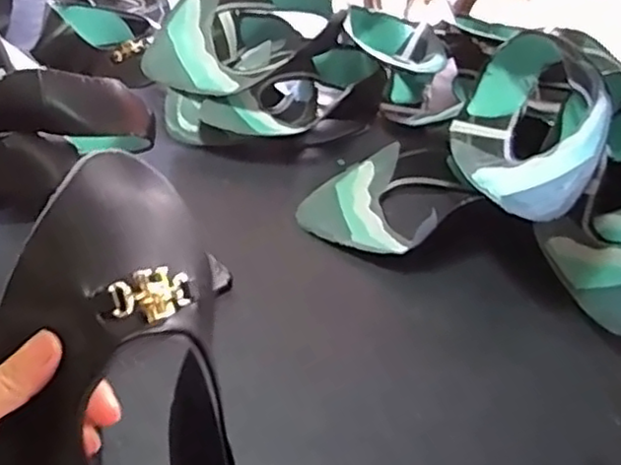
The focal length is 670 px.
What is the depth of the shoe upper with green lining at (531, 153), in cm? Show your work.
Opposite edges: (578, 52), (490, 200)
Actual span ≈ 17.6 cm
Span in the image = √((578 − 490)² + (200 − 52)²) = 172 px
Distance from the camera = focal length × actual span / span in the image = 670 × 17.6 / 172 = 68.6 cm
